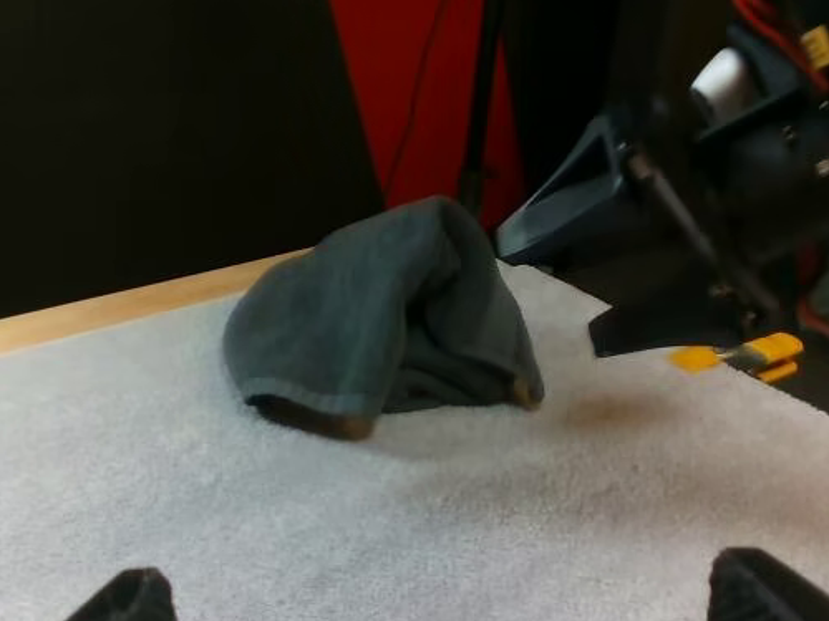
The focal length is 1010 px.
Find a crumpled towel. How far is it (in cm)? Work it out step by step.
Location: (382, 322)
Edges: (231, 379), (511, 293)
Span in pixels = √((511 - 231)² + (379 - 293)²) = 293 px
Real span ≈ 20.8 cm
Depth = focal length · real span / span in pixels = 1010 · 20.8 / 293 = 71.7 cm
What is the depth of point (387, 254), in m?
0.693
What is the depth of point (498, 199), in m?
1.522
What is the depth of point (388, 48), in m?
1.359
